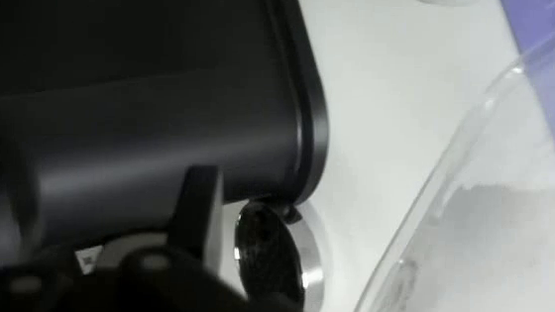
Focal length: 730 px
How far is the spot at pixel (44, 113) from where the picture was taken? A rough figure will do. Answer: 39 cm.
camera to the spot at pixel (8, 111) distance pls
A rough figure will do. Answer: 38 cm.
Between the spot at pixel (470, 24) and the spot at pixel (327, 175), how much farther out is the latter? A rough figure will do. Answer: 13 cm.
From where this photo was taken, how far away is the spot at pixel (51, 92)? A rough figure will do. Answer: 40 cm.
Where along the depth axis is the spot at pixel (124, 189), counting from the camera? A rough figure will do. Answer: 41 cm.
how far away is the spot at pixel (352, 49) from the camera in this shot
A rough figure will do. Answer: 43 cm.
